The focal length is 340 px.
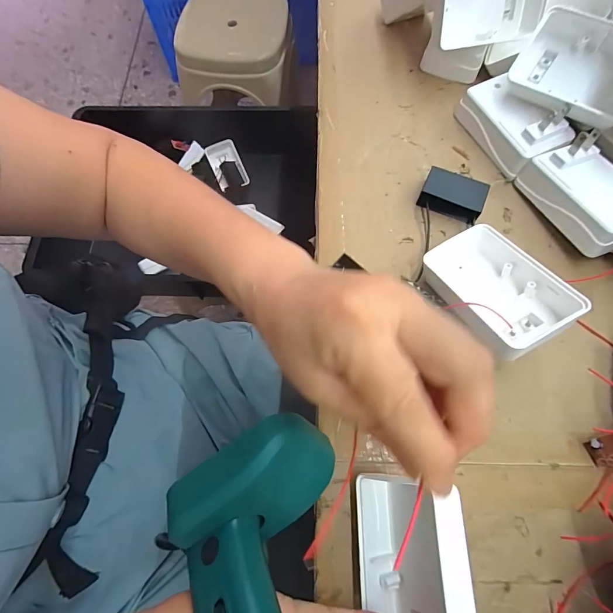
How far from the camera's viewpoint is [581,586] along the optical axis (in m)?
0.195

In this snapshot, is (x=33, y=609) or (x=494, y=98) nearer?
(x=33, y=609)

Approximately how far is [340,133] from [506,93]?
143 millimetres

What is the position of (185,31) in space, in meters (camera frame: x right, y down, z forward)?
(-0.303, -0.691, 0.854)

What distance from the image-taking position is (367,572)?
189 mm

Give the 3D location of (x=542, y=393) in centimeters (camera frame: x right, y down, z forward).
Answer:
(16.0, 5.9, 23.1)

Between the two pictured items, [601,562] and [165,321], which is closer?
[601,562]

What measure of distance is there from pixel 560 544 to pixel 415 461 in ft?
0.534

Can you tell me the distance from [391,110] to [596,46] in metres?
0.155

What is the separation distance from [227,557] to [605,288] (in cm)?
31.4

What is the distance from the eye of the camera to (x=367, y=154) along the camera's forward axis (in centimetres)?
30.1

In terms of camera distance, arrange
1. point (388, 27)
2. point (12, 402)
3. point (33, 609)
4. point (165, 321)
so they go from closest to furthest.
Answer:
1. point (12, 402)
2. point (33, 609)
3. point (388, 27)
4. point (165, 321)

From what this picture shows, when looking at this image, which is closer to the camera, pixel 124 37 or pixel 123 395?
pixel 123 395

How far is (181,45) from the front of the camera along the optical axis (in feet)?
2.753

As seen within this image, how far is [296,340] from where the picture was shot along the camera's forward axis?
0.459ft

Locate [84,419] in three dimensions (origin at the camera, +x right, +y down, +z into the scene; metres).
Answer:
(-0.175, 0.089, 0.268)

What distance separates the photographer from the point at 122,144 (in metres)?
0.243

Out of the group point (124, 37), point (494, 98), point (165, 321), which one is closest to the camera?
point (494, 98)

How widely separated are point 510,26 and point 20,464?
484 millimetres

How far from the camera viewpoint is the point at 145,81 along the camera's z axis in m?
1.562

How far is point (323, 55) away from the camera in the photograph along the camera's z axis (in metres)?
0.353

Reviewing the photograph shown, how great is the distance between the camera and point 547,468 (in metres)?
0.217

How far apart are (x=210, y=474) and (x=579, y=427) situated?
0.769 feet
